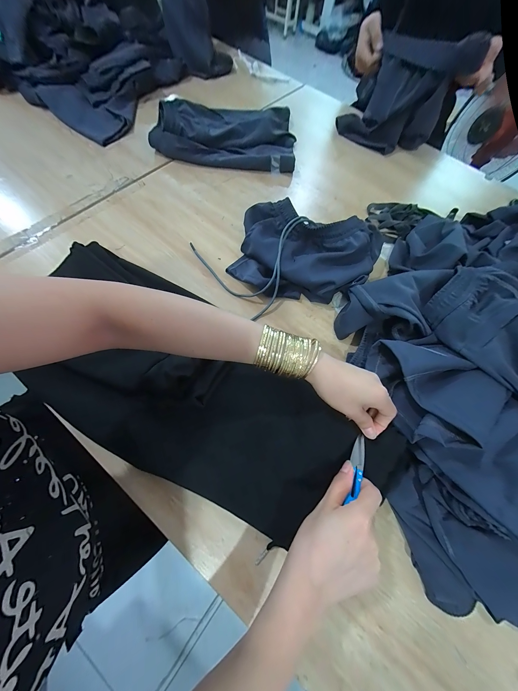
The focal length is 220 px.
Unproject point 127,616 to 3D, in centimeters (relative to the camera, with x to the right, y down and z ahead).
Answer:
(-49.7, 102.3, 84.3)

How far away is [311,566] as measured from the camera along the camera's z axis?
0.200 metres

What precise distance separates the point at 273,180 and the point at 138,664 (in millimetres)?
1618

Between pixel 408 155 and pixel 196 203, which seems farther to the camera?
pixel 408 155

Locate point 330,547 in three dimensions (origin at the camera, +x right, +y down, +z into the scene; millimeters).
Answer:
(66, 184, 204)

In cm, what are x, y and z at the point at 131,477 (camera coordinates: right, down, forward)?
(-18.6, 19.2, 32.5)

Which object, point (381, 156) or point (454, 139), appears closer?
point (381, 156)

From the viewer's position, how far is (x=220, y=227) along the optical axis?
51.9 cm

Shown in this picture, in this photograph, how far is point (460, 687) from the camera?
0.890 feet

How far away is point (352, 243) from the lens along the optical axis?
1.437ft

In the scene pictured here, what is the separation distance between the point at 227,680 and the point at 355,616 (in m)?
0.191

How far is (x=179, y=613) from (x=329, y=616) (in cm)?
94.8

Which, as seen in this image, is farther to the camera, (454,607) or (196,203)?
(196,203)

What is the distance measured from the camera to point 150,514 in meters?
0.316

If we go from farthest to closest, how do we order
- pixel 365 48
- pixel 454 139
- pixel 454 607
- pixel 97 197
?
pixel 454 139
pixel 365 48
pixel 97 197
pixel 454 607

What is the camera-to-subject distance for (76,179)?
54.5 cm

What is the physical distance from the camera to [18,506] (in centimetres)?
17.1

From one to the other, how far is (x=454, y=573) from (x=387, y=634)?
0.121m

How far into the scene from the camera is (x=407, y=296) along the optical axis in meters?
0.359

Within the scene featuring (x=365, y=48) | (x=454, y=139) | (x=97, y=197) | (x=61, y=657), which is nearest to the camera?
(x=97, y=197)

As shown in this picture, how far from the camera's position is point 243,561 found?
0.303 m

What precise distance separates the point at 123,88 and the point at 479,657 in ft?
4.586

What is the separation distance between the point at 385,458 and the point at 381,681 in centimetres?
26.7
